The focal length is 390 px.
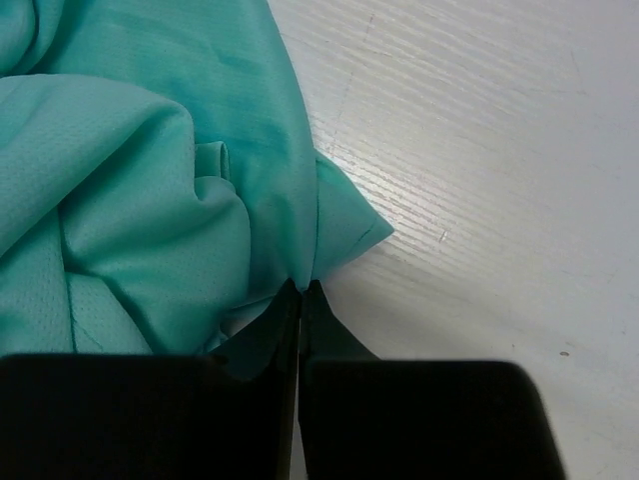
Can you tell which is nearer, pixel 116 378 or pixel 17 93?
pixel 116 378

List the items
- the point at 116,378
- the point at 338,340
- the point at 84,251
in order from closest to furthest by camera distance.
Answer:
1. the point at 116,378
2. the point at 338,340
3. the point at 84,251

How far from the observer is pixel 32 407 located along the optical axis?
31 millimetres

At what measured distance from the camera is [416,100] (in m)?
0.15

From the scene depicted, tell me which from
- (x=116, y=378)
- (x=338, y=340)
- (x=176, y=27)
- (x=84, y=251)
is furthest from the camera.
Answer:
(x=176, y=27)

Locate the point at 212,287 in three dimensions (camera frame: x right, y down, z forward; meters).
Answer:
(-0.034, 0.013, 0.122)

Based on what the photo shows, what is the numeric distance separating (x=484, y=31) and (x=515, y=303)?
0.340ft

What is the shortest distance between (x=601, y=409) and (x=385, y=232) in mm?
108

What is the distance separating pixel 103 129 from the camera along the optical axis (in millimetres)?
103

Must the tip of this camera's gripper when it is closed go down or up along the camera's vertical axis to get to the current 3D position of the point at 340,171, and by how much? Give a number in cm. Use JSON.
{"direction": "up", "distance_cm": 4.4}

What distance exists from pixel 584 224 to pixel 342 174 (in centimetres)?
9.4

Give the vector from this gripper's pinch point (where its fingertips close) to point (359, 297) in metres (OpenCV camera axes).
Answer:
(0.022, 0.003, 0.000)

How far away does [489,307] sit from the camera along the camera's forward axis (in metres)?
0.15

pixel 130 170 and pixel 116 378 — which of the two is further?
pixel 130 170

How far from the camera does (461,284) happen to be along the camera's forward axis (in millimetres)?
149

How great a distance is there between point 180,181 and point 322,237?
0.171 ft

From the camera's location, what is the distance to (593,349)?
14.8 centimetres

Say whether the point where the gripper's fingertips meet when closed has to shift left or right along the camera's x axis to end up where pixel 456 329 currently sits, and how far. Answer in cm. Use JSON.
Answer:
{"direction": "right", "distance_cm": 5.9}

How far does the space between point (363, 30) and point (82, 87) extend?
99 mm

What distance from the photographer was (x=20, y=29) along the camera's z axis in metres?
0.14

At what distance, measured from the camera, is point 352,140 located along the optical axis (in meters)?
0.15

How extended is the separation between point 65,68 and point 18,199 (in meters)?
0.08

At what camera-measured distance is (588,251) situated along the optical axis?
0.483 ft

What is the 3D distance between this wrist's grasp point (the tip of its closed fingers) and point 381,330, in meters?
0.03

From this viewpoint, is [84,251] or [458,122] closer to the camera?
[84,251]

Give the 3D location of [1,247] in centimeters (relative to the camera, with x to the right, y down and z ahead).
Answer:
(-7.7, 0.0, 9.4)

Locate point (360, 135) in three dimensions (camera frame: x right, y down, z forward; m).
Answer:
(0.016, -0.042, 0.148)
